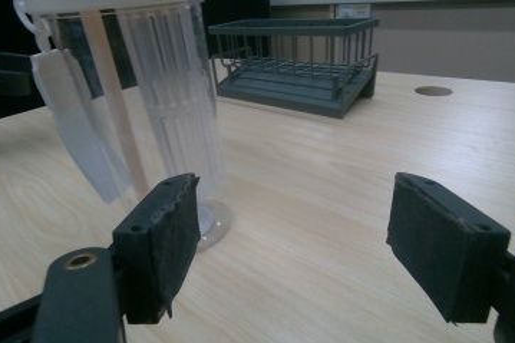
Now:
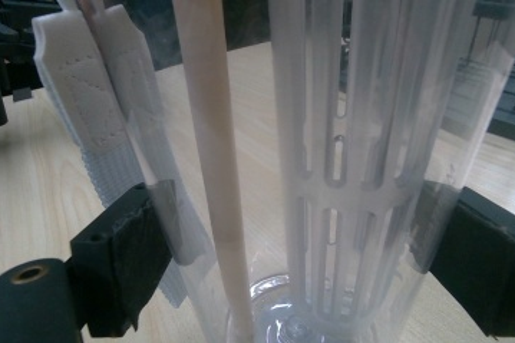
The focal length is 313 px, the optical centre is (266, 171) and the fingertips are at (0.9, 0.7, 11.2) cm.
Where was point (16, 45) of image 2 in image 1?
out of view
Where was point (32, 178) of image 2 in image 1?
out of view
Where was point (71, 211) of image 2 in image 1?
[24, 198]
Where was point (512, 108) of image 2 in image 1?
[331, 98]
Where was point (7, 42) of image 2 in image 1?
out of view
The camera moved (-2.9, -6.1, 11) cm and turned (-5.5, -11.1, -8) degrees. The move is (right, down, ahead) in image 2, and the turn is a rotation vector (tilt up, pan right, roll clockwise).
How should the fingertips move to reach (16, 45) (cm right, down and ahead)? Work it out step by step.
Match in image 1: out of view, so can't triangulate
Depth ≈ 21.3 cm
Right of the camera ≈ -17.2 cm
Down from the camera ≈ -8.7 cm
Offset = (right, down, depth) − fingertips = (-17.2, -8.7, 21.3) − (0.9, 0.7, 11.2) = (-18.1, -9.4, 10.1) cm
Between the fingers? no
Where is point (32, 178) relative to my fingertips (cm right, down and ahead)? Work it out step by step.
Match in image 1: out of view, so can't triangulate
Depth ≈ 25.0 cm
Right of the camera ≈ -18.9 cm
Down from the camera ≈ 0.5 cm
Offset = (right, down, depth) − fingertips = (-18.9, 0.5, 25.0) − (0.9, 0.7, 11.2) = (-19.8, -0.2, 13.8) cm
Between the fingers? no
